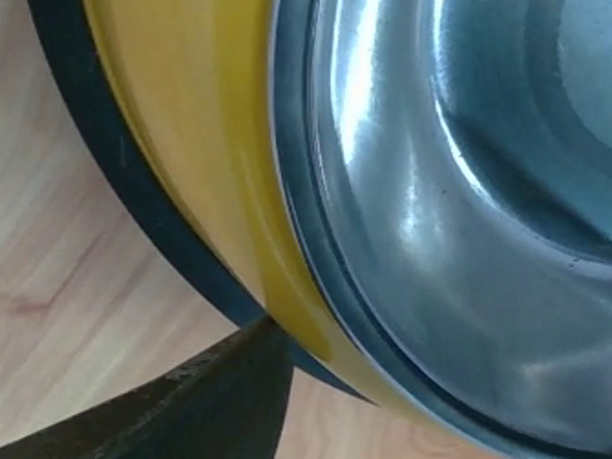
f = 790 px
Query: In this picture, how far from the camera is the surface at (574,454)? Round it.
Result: Estimated at 13 cm.
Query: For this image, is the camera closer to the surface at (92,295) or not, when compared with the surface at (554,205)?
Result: No
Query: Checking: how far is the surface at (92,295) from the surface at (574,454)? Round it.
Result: About 10 cm.
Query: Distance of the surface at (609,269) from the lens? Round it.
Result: Approximately 13 cm.
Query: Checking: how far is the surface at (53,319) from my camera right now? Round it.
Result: It's about 17 cm away.
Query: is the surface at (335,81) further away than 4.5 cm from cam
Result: Yes
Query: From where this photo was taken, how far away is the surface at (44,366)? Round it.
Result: It's roughly 18 cm from the lens.
